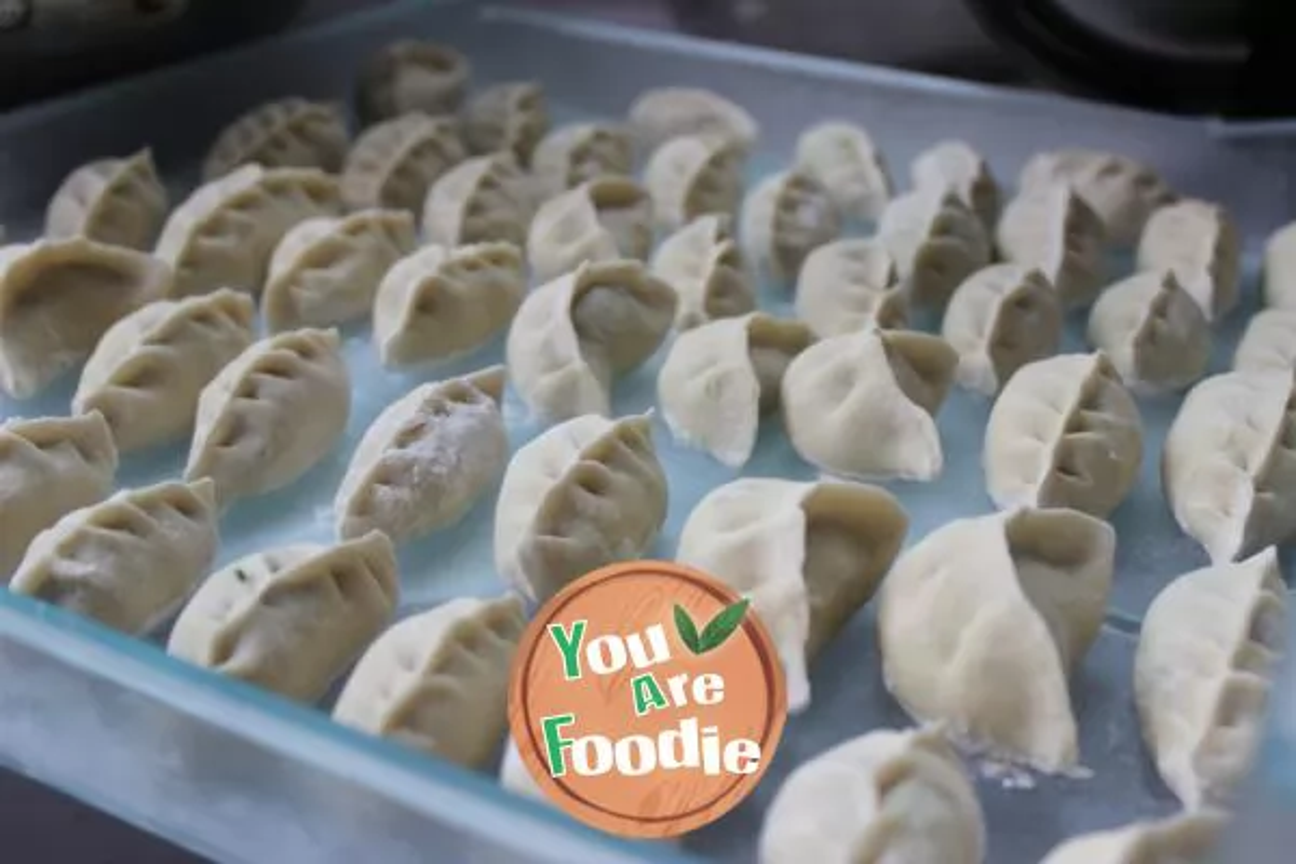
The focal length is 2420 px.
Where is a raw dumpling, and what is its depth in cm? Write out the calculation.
Location: (1210, 675)
Edge pixels: (1184, 804), (1232, 564)
Size in pixels = √((1232 - 1184)² + (804 - 564)²) = 245 px
Actual size ≈ 6.3 cm
Depth = focal length · actual size / size in pixels = 2420 · 6.3 / 245 = 62.2 cm
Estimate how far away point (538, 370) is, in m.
0.795
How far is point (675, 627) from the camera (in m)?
0.559
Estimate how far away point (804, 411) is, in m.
0.769
